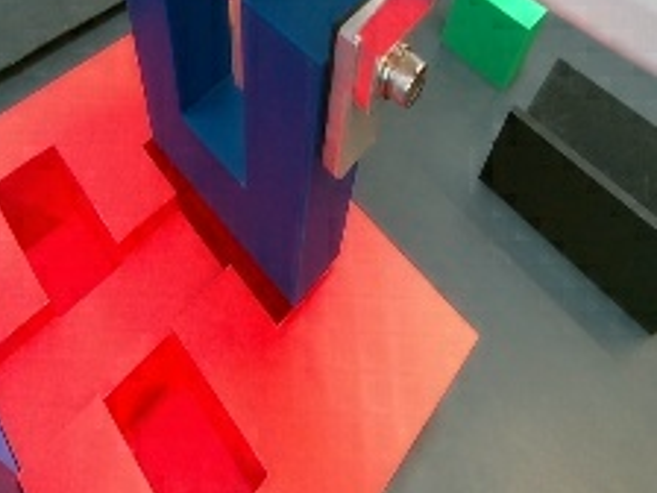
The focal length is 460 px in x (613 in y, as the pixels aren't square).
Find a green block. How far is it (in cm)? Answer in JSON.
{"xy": [491, 24], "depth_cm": 34.5}
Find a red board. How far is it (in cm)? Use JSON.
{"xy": [153, 412], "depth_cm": 22.0}
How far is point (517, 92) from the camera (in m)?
0.361
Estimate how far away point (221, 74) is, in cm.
20.6
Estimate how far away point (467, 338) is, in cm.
20.0
